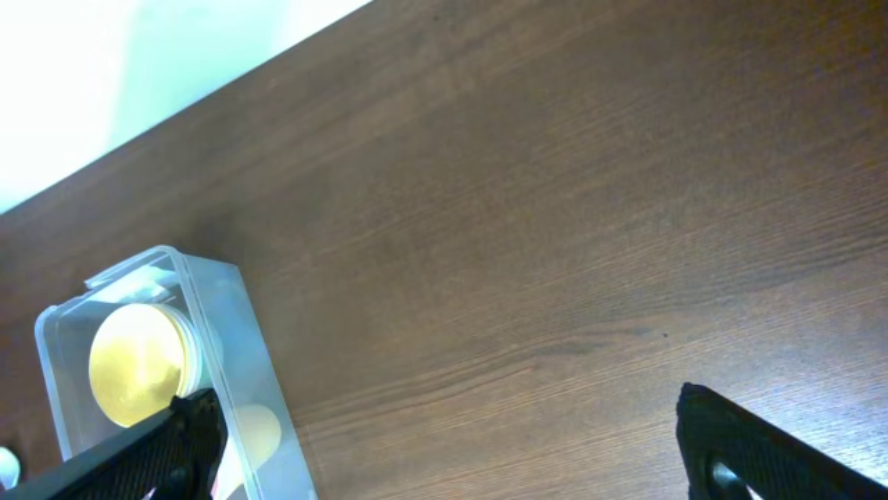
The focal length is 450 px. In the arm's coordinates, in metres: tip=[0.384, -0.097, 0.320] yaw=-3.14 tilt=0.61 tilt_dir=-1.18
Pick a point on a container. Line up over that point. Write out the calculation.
Container: pixel (214, 300)
Where the gripper would land: (534, 331)
Error right in the picture ≈ -0.300 m
Error up in the picture ≈ 0.025 m
Picture right, in the arm's axes = (cos(yaw), sin(yaw)) = (cos(-3.14), sin(-3.14)) = (-1.000, -0.002)
Picture up, in the arm's axes = (-sin(yaw), cos(yaw)) = (0.002, -1.000)
Move = error right × picture right + error up × picture up = -0.300 × (-1.000, -0.002) + 0.025 × (0.002, -1.000) = (0.300, -0.024) m
Target = tip + move = (0.384, -0.097) + (0.300, -0.024) = (0.684, -0.121) m
Length of the move = √(0.300² + (-0.024)²) = 0.301 m
Lined up before moving (within 0.02 m)? 0.301 ≥ 0.02, so no
